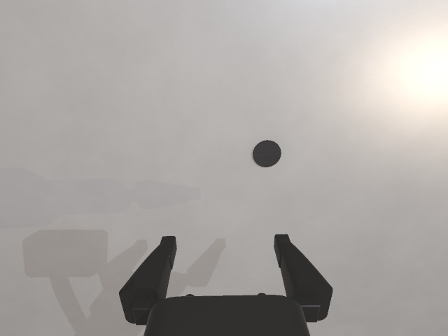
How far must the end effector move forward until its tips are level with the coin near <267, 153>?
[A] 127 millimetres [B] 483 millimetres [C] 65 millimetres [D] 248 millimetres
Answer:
[C] 65 millimetres
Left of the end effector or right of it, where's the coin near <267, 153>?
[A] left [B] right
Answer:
[B] right
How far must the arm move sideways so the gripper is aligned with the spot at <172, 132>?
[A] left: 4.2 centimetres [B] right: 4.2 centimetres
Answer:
[A] left: 4.2 centimetres
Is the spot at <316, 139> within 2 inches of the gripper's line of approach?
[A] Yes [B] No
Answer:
[B] No
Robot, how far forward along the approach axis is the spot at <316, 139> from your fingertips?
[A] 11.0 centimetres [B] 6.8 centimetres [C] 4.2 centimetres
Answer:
[B] 6.8 centimetres
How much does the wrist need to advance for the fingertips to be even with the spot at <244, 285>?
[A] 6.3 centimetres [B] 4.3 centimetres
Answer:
[A] 6.3 centimetres
